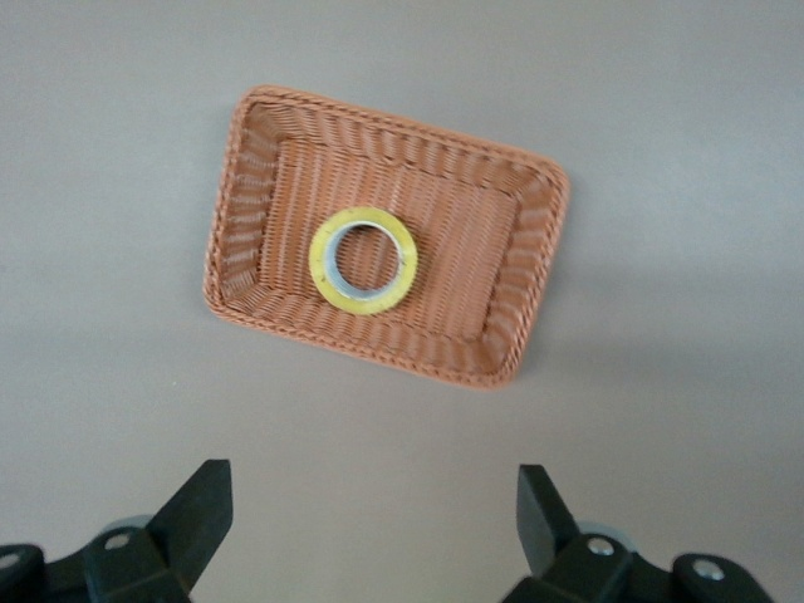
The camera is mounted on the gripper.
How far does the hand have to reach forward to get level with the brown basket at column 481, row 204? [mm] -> 391 millimeters.
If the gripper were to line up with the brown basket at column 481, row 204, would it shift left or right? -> Right.
